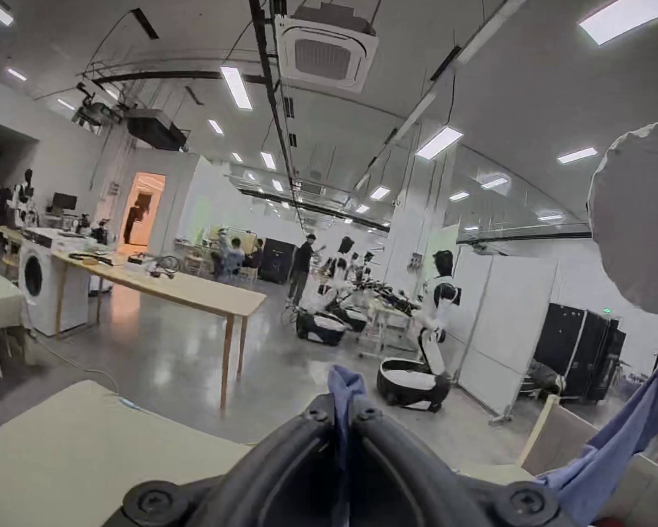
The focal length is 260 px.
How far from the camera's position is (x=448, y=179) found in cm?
564.5

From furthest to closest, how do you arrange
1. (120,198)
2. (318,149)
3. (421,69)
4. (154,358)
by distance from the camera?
1. (318,149)
2. (120,198)
3. (421,69)
4. (154,358)

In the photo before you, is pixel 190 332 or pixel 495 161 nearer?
pixel 190 332

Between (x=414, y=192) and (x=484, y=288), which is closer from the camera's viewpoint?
(x=484, y=288)

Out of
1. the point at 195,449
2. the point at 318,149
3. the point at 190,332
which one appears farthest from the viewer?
the point at 318,149

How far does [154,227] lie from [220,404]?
5.993m

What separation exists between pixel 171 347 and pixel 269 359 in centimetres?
104.8

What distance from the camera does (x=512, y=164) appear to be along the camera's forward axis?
565.4 cm

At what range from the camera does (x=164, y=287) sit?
4.803ft

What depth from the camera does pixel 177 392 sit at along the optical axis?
153.7 cm

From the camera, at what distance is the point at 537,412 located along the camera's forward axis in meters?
2.264

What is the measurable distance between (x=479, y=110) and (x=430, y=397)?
18.112 feet

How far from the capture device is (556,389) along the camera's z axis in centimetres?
244.7

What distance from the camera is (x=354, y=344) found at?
3.953m

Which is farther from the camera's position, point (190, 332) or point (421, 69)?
point (421, 69)

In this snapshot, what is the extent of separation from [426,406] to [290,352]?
1.713 metres

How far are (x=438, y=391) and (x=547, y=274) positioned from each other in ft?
5.347

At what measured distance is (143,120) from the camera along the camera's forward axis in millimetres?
4341

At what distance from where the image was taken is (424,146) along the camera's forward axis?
12.655 ft

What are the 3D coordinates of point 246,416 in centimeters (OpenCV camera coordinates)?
(-58.6, 105.1, 154.3)

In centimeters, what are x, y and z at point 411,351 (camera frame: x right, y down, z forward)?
(137.0, 145.7, 401.5)

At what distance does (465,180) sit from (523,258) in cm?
559.6

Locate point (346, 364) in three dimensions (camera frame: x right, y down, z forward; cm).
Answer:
(20.8, 123.0, 300.8)
